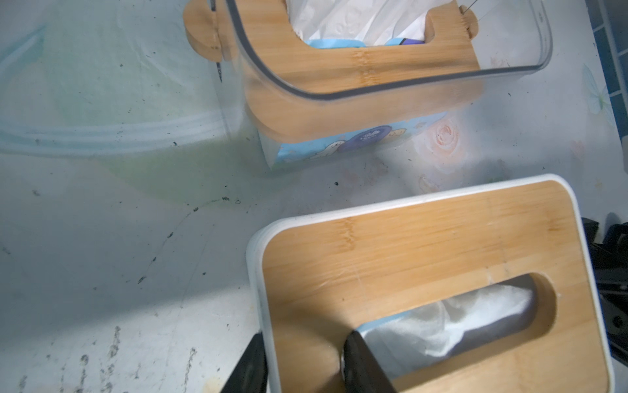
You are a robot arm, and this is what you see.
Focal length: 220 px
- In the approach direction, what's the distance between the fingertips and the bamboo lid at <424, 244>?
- around 2.0 centimeters
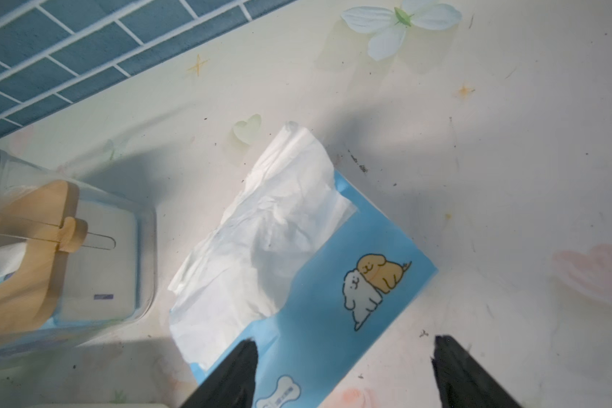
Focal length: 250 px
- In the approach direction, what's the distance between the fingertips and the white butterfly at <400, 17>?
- around 24.7 centimeters
